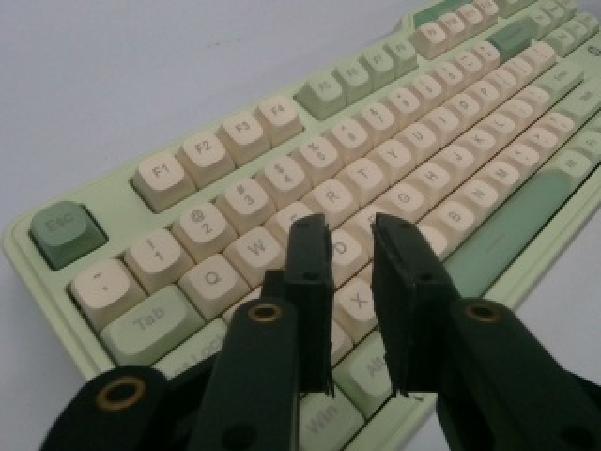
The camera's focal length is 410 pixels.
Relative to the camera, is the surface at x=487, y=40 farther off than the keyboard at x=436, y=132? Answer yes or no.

Yes.

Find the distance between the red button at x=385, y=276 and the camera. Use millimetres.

Can't see any red button.

